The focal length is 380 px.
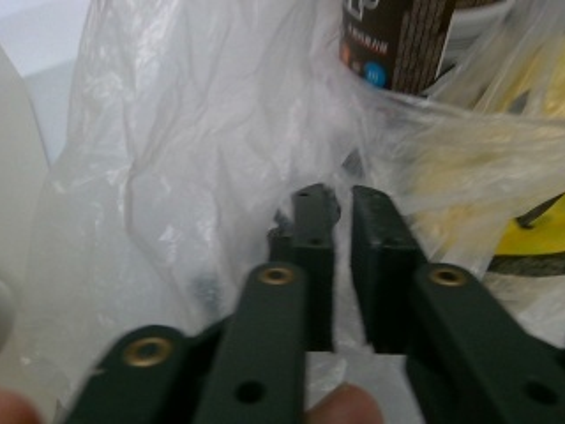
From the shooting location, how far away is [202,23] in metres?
0.194

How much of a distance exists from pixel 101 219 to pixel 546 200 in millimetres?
143

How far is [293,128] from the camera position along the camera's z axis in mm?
152

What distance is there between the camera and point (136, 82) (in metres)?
0.183

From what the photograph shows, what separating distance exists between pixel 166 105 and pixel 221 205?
68mm

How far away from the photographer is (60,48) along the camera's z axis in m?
0.208

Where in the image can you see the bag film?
[191, 133]

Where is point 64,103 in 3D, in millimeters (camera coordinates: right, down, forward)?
(-102, -51, 183)

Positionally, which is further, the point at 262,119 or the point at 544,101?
the point at 262,119

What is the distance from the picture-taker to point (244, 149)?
0.151 metres

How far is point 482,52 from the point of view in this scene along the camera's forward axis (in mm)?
129

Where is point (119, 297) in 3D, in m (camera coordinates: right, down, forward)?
(-0.050, 0.026, 0.120)

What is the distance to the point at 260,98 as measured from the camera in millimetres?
167

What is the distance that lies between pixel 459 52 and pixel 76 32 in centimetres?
20.0

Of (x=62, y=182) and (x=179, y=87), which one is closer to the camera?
(x=62, y=182)

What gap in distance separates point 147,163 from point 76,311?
6.3 cm

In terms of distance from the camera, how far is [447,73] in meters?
0.126

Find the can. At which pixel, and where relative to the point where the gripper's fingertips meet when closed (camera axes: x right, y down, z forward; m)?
[406,41], offset (0.027, -0.066, 0.015)

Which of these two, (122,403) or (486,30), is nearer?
(122,403)
